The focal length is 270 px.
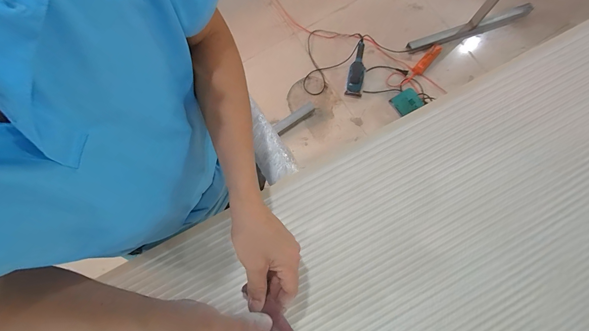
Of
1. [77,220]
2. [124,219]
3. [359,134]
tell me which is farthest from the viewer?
[359,134]

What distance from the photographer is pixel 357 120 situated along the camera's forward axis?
4.900 feet

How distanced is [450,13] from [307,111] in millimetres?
1060

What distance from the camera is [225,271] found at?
422 mm

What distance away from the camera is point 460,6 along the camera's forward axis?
5.297ft

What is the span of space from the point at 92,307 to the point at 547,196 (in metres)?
0.685

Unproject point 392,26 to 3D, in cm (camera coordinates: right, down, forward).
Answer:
(63.3, -90.5, 174.5)

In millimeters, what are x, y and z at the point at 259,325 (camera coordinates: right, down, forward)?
(-40, 182, 307)

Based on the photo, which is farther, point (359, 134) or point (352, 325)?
point (359, 134)

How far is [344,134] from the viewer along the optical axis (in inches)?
57.61

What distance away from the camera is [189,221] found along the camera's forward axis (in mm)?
502

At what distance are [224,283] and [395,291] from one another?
26.5 centimetres

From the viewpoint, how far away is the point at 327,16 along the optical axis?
2010mm

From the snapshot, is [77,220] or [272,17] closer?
[77,220]

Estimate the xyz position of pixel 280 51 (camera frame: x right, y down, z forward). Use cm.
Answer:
(-8.2, -65.5, 154.1)

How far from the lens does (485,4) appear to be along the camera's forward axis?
63.45 inches

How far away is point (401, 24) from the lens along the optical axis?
66.96 inches

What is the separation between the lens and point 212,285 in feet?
1.363

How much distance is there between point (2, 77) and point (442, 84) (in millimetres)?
1724

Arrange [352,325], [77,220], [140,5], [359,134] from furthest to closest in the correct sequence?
1. [359,134]
2. [352,325]
3. [77,220]
4. [140,5]

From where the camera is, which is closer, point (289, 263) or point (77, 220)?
point (77, 220)

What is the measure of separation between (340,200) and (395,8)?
1.743m

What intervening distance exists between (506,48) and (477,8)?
29.8cm
